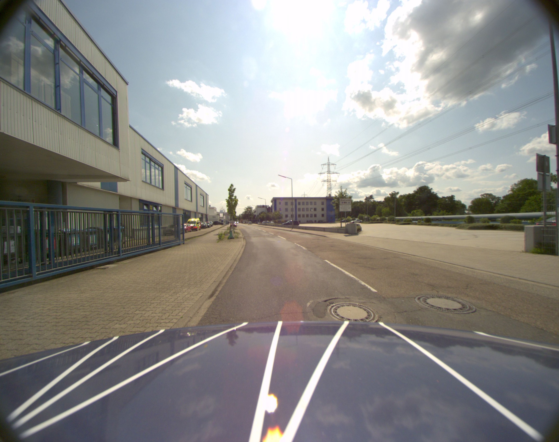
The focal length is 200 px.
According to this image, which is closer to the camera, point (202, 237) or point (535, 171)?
point (535, 171)

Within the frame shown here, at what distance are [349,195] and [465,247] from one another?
13.4m

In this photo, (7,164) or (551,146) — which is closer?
(551,146)

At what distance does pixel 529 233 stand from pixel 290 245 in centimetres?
972

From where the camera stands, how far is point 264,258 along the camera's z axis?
348 inches

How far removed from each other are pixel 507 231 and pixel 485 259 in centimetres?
1611

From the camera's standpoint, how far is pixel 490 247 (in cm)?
883

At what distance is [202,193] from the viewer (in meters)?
53.0

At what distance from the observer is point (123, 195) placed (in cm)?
1688

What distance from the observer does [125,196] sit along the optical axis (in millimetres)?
17182

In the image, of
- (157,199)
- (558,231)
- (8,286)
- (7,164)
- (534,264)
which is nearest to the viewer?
(8,286)

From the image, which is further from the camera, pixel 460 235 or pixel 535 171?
pixel 460 235

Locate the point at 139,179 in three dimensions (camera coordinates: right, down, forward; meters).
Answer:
(-14.11, -4.41, 19.66)

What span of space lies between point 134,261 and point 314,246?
8637mm

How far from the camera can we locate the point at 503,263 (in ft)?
19.9

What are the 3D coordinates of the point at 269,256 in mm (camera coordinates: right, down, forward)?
(-527, 1561, 9264)

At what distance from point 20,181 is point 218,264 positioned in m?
12.7

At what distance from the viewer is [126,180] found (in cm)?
1229

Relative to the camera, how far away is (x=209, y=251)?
430 inches

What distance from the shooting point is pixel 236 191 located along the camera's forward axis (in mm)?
26335

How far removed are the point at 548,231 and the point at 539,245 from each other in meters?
0.52

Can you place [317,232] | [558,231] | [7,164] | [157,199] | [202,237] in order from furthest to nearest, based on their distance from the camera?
[157,199]
[317,232]
[202,237]
[7,164]
[558,231]

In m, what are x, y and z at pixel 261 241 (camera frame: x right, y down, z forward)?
(-1.55, 1.47, 15.71)
